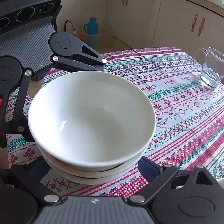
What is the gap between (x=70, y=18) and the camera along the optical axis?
1.42m

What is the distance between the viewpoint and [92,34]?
1486mm

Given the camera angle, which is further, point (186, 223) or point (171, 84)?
point (171, 84)

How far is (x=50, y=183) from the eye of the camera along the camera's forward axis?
15.3 centimetres

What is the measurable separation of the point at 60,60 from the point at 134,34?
4.708 feet

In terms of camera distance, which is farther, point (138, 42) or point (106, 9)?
point (106, 9)

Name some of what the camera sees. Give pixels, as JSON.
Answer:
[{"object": "glass mug", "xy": [213, 69]}]

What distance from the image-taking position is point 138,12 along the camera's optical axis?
1.15m

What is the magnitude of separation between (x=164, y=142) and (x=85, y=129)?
0.439ft

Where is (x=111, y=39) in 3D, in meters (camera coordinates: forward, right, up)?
(1.636, 0.011, 0.888)

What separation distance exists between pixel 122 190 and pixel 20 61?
7.72 inches

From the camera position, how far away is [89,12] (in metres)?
1.47

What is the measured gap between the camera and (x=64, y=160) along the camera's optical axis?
8.0 centimetres

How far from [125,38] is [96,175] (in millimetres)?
1673

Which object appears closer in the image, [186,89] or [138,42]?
[186,89]

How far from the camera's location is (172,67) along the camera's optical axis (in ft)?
1.25

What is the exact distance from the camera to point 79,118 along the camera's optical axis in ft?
0.48

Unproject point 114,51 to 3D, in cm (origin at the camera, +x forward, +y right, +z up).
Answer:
(159.7, 3.6, 70.8)
